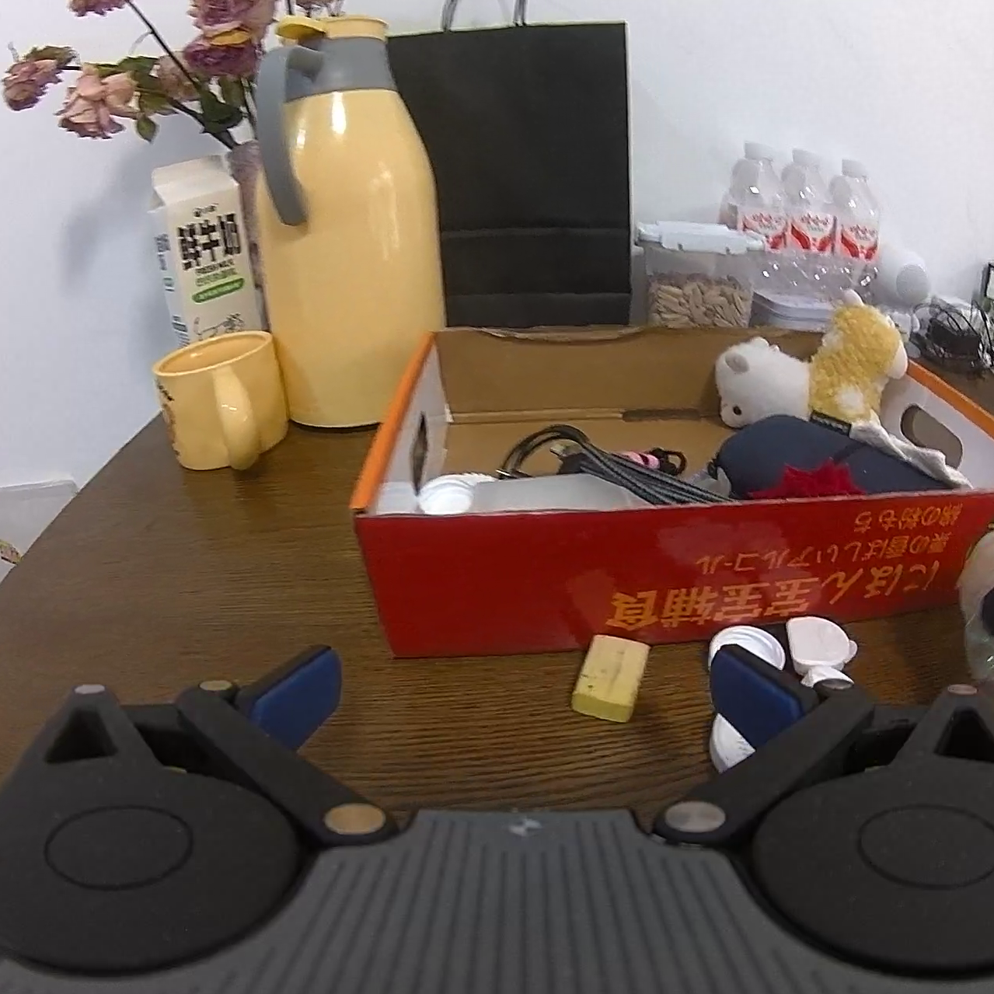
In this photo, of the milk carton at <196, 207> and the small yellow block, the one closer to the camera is the small yellow block.
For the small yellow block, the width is 2 centimeters.
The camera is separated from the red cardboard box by 20 centimeters.
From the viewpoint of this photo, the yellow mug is 33 centimeters away.
